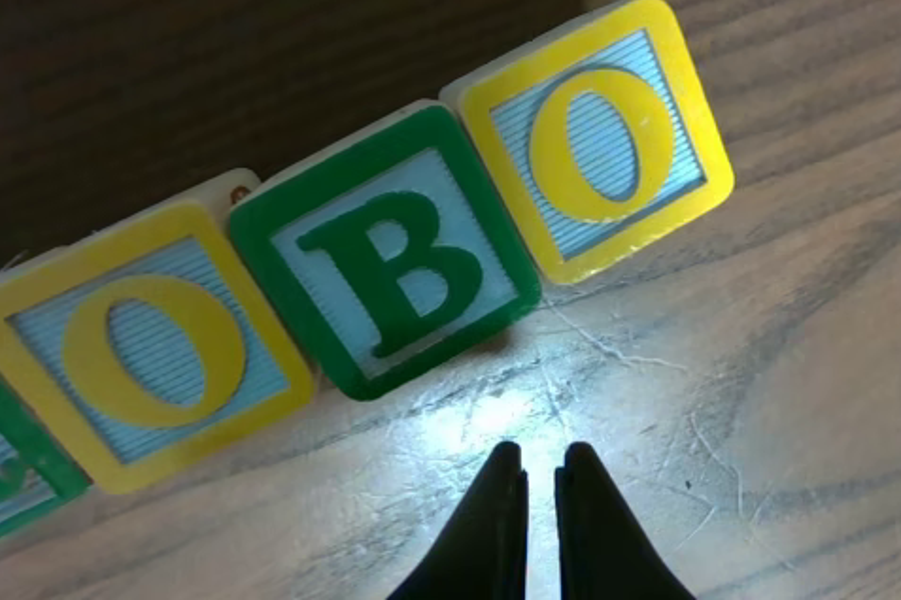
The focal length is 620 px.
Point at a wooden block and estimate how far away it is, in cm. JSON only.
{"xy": [584, 108], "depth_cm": 7.8}
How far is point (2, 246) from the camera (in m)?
0.093
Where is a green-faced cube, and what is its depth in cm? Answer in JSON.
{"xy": [6, 478], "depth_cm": 7.3}
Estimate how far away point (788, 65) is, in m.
0.115
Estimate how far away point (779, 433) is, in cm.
13.8
